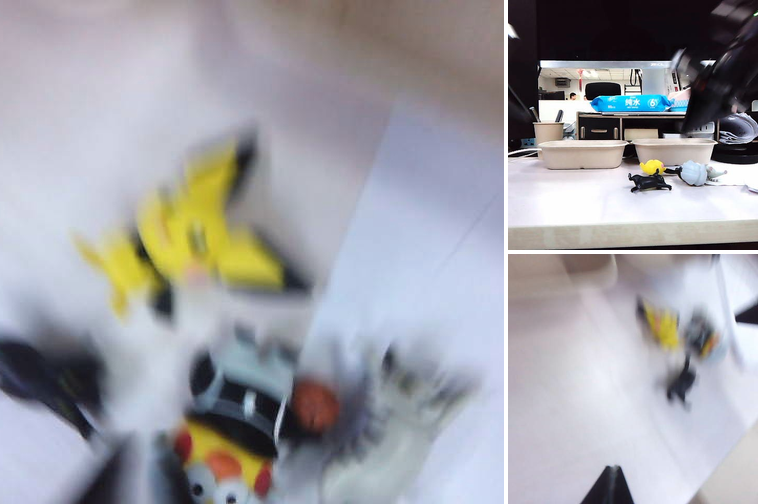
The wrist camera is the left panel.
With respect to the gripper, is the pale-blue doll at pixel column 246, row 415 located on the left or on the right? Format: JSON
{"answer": "right"}

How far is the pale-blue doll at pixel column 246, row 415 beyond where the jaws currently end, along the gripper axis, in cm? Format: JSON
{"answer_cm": 3.4}

